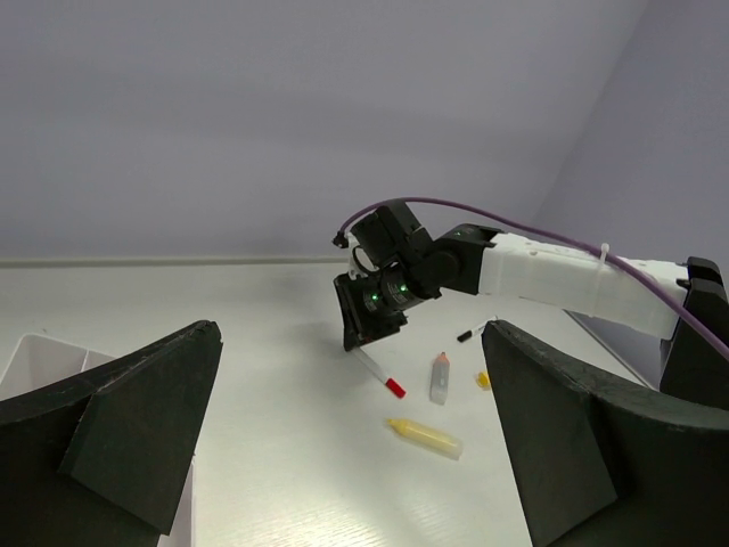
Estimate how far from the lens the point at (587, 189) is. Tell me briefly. 0.959 m.
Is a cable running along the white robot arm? Yes, a purple cable.
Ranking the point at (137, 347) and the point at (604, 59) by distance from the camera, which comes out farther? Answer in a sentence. The point at (604, 59) is more distant.
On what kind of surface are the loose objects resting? The objects are resting on a smooth white surface.
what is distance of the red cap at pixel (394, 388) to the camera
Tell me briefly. 0.624 m from the camera.
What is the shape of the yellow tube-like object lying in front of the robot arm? Cylindrical with a tapered tip
